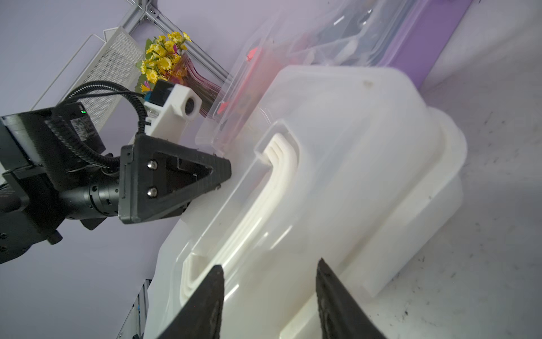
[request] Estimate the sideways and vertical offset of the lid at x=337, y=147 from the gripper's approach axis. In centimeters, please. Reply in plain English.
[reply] In the end effector's frame, pointing the fingers straight at the lid at x=337, y=147 calls for a shift of 3.4cm to the right and 5.3cm up.
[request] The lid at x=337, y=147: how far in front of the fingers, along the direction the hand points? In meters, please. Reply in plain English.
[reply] In the pointing direction, the distance still to close between the jaws and the lid at x=337, y=147 is 0.027m.
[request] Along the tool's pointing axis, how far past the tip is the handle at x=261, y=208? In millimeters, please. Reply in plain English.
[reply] The forward offset of the handle at x=261, y=208 from the gripper's fingertips along the gripper's pointing direction is 21mm.
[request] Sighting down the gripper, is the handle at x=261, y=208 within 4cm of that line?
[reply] yes
